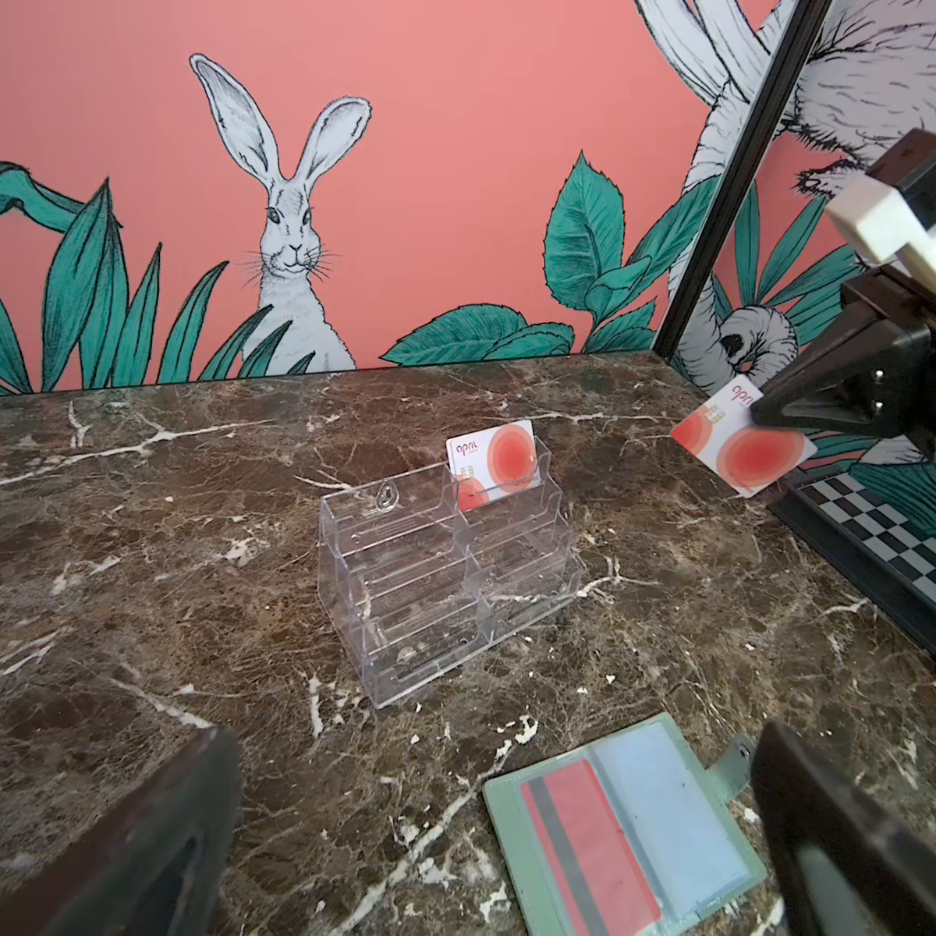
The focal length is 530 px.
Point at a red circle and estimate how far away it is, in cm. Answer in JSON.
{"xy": [763, 453], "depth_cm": 33.8}
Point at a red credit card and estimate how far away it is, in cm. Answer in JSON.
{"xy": [596, 869], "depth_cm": 30.9}
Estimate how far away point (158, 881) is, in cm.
7.7
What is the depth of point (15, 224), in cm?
46.3
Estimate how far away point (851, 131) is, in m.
0.700
